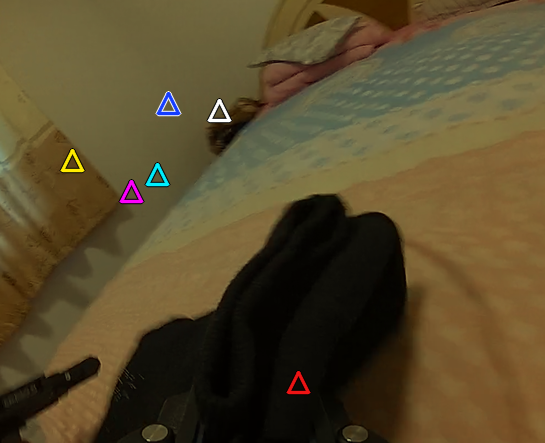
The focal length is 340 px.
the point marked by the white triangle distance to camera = 209 cm.
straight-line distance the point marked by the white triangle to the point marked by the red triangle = 218 cm.
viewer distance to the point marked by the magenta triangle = 166 cm.
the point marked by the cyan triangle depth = 179 cm.
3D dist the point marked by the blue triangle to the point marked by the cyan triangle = 51 cm.
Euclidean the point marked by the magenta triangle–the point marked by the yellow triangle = 36 cm.
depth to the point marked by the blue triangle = 196 cm.
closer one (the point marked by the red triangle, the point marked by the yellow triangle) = The point marked by the red triangle.
